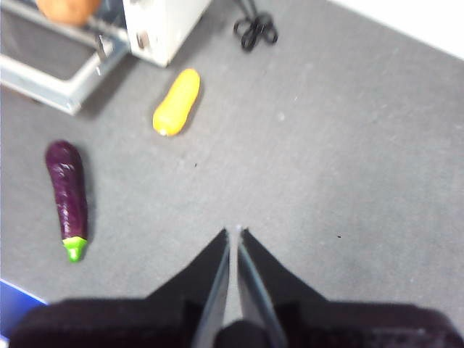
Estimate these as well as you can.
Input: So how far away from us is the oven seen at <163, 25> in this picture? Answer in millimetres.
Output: 475 mm.
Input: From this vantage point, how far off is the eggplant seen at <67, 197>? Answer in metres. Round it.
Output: 0.42 m.
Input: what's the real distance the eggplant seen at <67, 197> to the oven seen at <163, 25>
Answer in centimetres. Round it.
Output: 27 cm.
